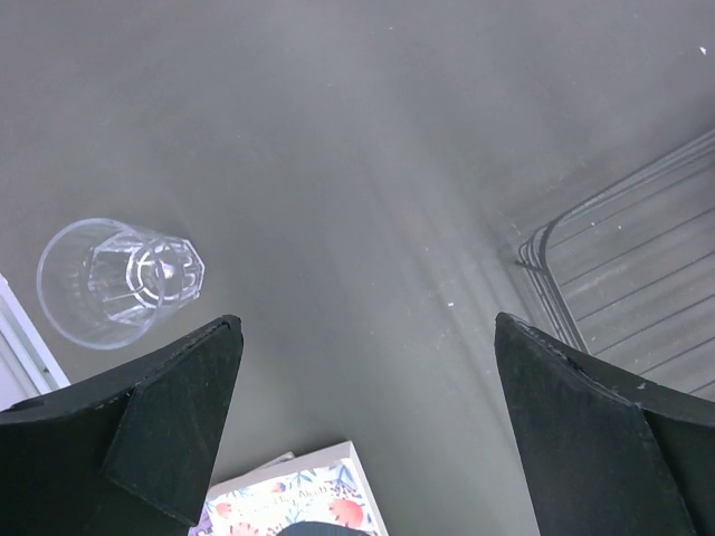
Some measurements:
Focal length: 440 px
Query: The point at column 258, row 340 — depth? In mm, please.
Result: 365 millimetres
Query: What's the camera's distance to the point at column 304, row 276? In mm, please.
Result: 360 millimetres
Query: distance camera the point at column 502, row 118
In mm, please.
Result: 345 millimetres
Query: Is the point at column 409, row 343 more distant from the camera than 190 millimetres? (Y/N)
Result: Y
